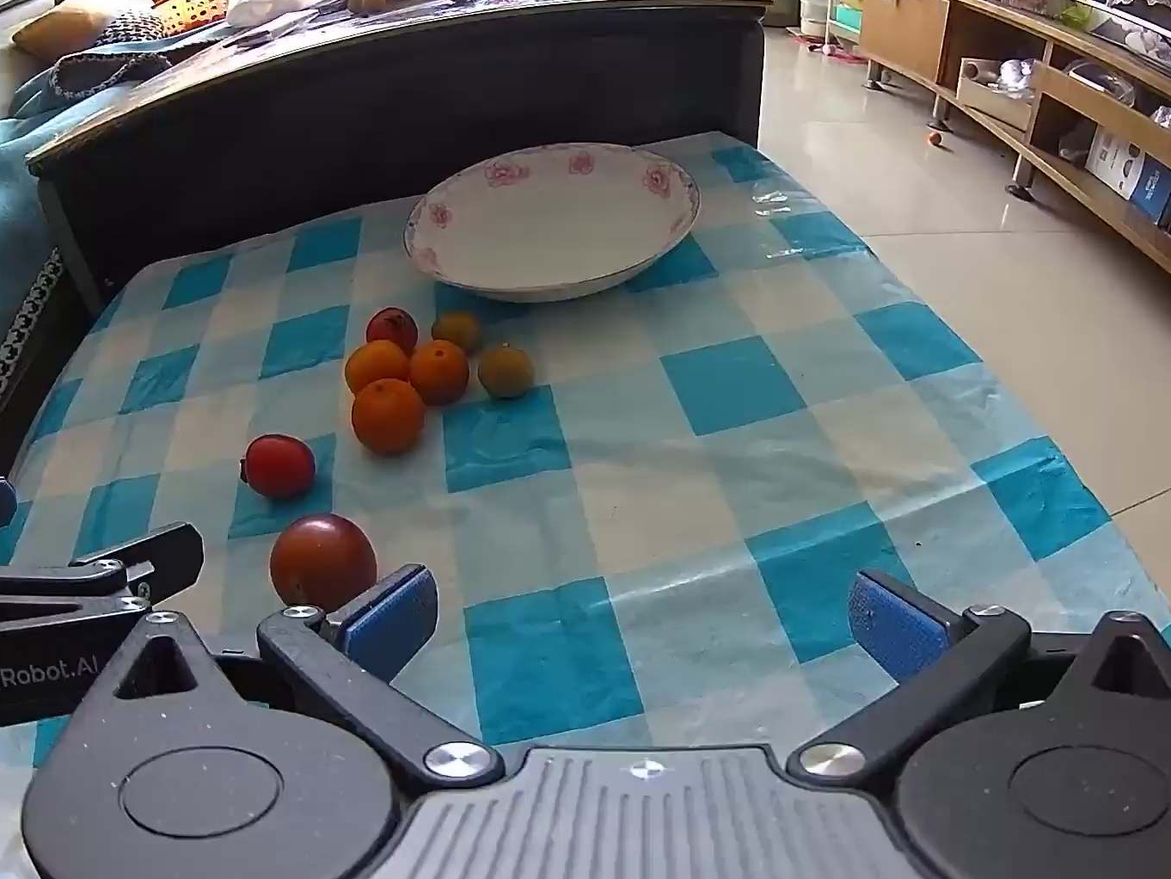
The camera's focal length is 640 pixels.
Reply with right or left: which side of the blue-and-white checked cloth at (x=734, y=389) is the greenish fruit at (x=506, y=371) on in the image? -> Left.
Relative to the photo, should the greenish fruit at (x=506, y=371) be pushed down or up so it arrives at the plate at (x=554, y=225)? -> Up.
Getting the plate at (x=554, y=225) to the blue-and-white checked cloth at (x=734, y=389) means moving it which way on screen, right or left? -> Right.
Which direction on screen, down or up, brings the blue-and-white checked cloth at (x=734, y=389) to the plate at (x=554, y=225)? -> Up.
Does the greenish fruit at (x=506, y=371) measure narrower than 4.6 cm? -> Yes.
